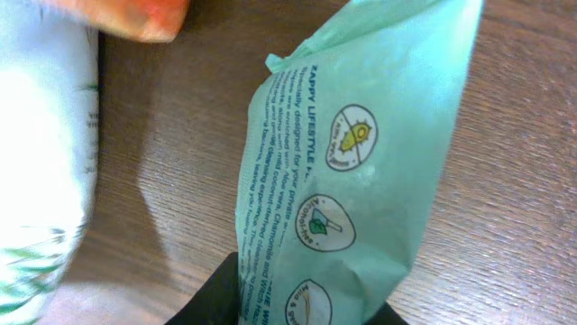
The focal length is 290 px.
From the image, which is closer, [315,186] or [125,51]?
[315,186]

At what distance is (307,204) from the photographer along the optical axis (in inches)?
2.74

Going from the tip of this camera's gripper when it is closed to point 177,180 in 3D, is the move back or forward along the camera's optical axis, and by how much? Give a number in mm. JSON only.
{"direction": "forward", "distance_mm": 37}

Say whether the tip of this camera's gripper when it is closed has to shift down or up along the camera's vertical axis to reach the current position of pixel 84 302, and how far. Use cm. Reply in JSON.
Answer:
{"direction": "down", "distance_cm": 4.0}

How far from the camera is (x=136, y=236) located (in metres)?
0.141

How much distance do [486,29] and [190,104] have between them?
11.4cm

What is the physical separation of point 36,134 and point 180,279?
0.278ft

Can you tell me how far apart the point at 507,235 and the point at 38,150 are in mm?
178

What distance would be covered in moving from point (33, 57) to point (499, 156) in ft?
0.549

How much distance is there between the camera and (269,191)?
0.075m

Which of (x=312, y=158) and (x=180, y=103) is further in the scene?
(x=180, y=103)

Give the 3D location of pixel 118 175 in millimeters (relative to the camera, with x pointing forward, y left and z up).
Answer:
(138, 79, -7)

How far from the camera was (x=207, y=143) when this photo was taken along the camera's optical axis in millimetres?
126

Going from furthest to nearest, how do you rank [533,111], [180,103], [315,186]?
[180,103] → [533,111] → [315,186]

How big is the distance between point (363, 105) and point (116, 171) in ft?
0.400

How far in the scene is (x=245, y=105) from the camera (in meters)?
0.120

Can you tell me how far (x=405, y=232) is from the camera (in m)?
0.065

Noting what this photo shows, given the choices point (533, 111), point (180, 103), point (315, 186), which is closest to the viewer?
point (315, 186)

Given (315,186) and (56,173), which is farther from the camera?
(56,173)

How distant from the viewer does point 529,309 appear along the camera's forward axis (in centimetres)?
10.7

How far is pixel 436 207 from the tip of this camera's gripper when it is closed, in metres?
0.061

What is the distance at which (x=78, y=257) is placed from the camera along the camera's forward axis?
0.151 m

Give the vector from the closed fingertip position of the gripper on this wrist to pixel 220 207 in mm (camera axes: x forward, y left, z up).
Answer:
(34, 29, 15)

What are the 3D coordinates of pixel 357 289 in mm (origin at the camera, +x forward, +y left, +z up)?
(64, -16, -28)

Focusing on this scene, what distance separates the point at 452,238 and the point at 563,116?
55 millimetres

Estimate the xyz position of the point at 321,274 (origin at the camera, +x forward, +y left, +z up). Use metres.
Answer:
(0.067, -0.008, -0.026)

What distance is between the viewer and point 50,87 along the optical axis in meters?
0.108
